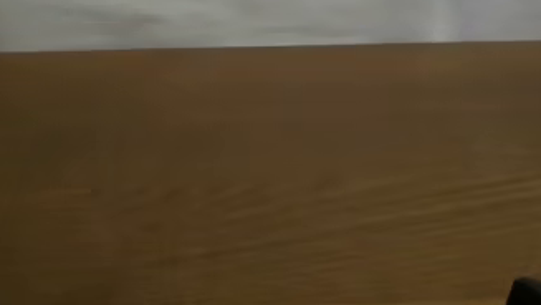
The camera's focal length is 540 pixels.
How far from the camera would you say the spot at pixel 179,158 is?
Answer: 439 millimetres
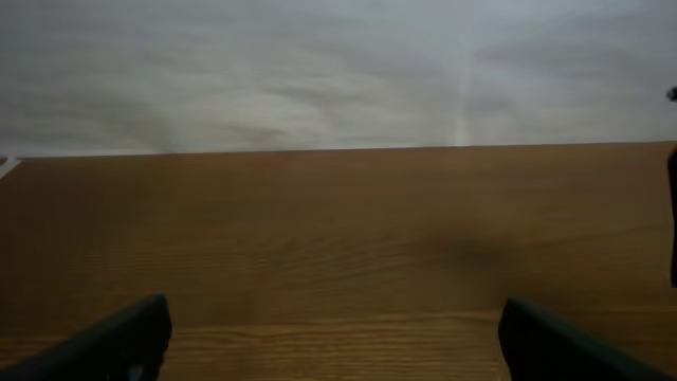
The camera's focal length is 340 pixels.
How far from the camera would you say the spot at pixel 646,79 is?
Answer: 595 millimetres
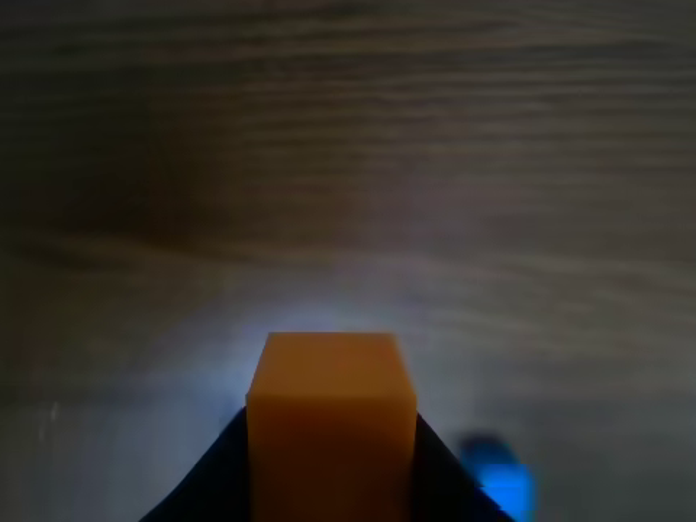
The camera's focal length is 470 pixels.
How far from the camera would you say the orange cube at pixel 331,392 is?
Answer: 76 millimetres
